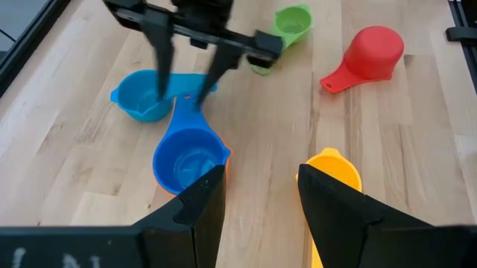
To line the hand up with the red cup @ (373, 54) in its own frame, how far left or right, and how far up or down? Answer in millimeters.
176mm right, 49mm up
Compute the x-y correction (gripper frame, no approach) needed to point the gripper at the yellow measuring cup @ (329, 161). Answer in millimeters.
93mm right, 69mm down
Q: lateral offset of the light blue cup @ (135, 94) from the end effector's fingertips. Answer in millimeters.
165mm left
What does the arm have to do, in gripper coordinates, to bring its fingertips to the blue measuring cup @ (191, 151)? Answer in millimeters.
72mm left, 64mm down, 179mm forward
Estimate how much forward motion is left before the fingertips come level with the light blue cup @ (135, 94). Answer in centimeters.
25.5cm
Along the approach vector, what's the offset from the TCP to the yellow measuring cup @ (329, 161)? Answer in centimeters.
16.0cm
